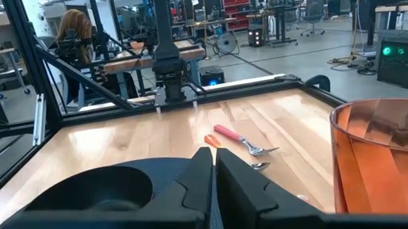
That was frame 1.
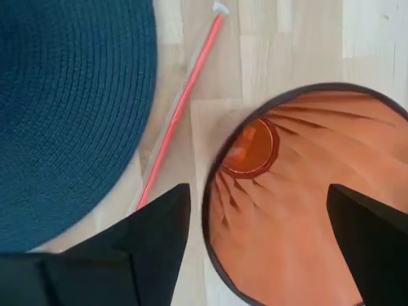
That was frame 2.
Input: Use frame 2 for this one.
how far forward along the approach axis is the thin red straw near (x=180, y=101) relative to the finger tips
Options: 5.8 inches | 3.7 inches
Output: 5.8 inches
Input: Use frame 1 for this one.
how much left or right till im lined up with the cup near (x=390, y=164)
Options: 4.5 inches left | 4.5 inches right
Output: 4.5 inches right
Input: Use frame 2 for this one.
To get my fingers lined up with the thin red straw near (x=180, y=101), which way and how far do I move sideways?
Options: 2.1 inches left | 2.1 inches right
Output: 2.1 inches left
